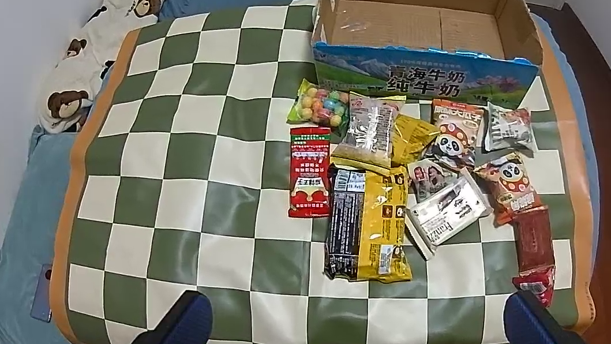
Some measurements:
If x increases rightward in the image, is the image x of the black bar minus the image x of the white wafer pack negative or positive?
negative
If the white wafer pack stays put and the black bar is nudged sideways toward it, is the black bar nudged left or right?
right
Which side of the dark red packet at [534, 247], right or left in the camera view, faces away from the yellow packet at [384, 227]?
right
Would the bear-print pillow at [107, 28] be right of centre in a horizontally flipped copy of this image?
yes
